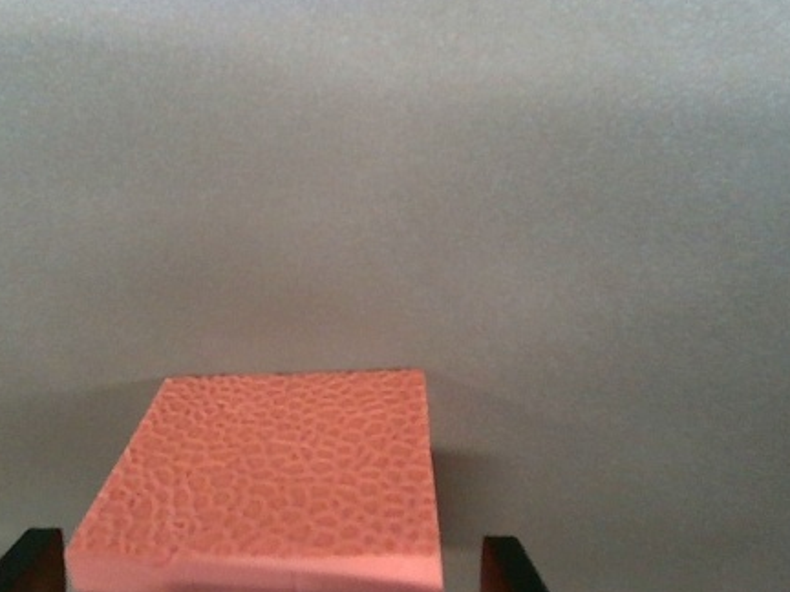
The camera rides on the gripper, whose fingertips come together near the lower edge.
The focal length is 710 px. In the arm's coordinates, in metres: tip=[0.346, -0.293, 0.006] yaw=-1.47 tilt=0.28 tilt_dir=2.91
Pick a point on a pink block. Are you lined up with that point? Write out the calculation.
Pink block: pixel (258, 565)
Spot straight below the gripper: (283, 529)
Offset right in the picture ≈ 0.006 m (as if seen from straight overhead; perspective puts the point's pixel left of the landing spot)
Offset up in the picture ≈ 0.042 m (as if seen from straight overhead; perspective puts the point's pixel below the landing spot)
Picture right, in the arm's axes = (cos(yaw), sin(yaw)) = (cos(-1.47), sin(-1.47)) = (0.101, -0.995)
Picture up, in the arm's axes = (-sin(yaw), cos(yaw)) = (0.995, 0.101)
Move = offset right * picture right + offset up * picture up = 0.006 * (0.101, -0.995) + 0.042 * (0.995, 0.101) = (0.042, -0.002) m
Goal = tip + move = (0.346, -0.293) + (0.042, -0.002) = (0.388, -0.295) m
Length of the move = sqrt(0.042^2 + (-0.002)^2) = 0.042 m
Lined up (within 0.02 m)? 0.042 >= 0.02, so no
